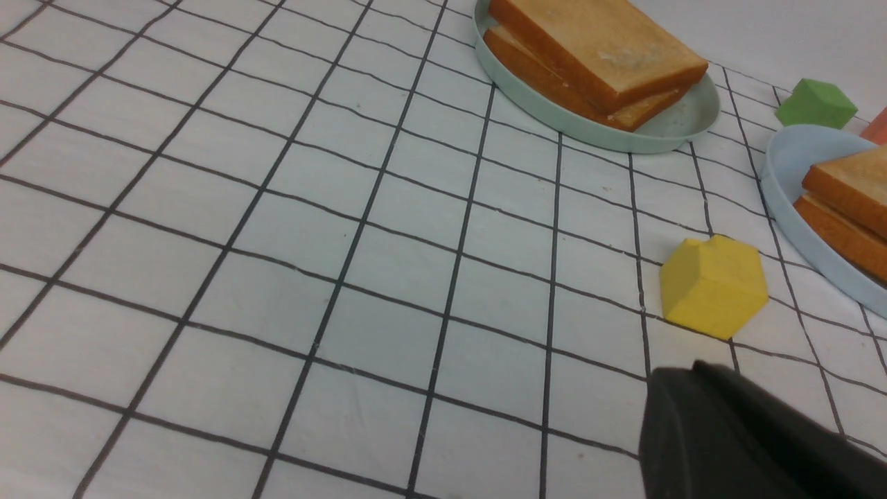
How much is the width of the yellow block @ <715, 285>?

approx. 5.2 centimetres

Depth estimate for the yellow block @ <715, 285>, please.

approx. 28.9 centimetres

